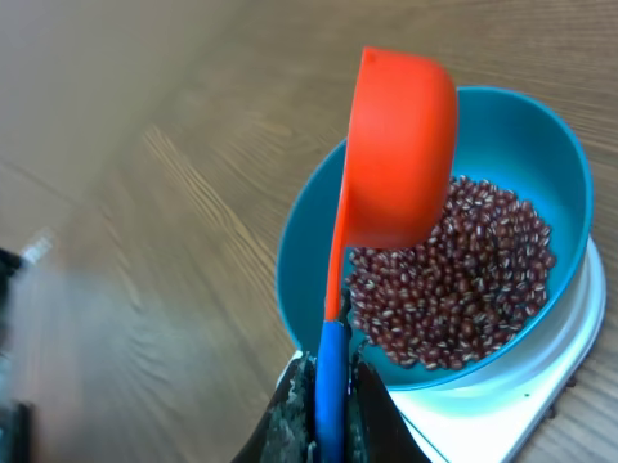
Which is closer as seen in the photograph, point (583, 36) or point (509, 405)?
point (509, 405)

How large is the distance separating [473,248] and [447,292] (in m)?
0.03

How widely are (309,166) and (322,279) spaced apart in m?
0.22

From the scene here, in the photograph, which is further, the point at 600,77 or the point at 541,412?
the point at 600,77

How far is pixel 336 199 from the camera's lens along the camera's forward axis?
0.28 metres

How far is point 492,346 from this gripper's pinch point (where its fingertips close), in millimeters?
141

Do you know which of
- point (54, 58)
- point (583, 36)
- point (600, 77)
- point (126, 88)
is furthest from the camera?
point (126, 88)

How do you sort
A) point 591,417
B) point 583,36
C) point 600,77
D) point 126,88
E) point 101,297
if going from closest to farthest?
point 591,417, point 600,77, point 583,36, point 101,297, point 126,88

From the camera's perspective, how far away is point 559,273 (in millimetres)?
202

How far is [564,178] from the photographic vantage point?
0.634 ft

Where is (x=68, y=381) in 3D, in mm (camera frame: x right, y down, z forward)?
(-298, 188, 548)

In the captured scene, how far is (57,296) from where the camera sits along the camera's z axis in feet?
2.33

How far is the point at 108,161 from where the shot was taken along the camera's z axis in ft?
2.95

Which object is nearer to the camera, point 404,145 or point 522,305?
point 404,145

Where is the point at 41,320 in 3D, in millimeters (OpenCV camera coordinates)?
(-420, 142, 697)

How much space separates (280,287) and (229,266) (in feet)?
0.76

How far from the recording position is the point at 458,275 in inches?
9.07

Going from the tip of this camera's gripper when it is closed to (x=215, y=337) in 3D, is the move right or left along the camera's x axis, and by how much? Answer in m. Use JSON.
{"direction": "left", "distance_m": 0.097}

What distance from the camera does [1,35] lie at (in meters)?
0.74

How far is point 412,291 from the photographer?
24.2cm

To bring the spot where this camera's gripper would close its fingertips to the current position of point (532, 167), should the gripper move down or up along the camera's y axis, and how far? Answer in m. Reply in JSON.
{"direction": "up", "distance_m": 0.070}

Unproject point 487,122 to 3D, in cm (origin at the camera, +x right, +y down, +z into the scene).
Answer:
(10.2, -6.2, 22.9)

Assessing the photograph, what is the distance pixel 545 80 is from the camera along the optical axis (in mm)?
322

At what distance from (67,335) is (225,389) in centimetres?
35.9

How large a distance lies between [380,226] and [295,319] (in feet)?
0.40

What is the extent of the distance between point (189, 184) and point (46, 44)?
0.41m

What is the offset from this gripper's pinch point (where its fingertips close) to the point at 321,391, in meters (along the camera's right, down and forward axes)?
(-0.006, -0.006, -0.020)
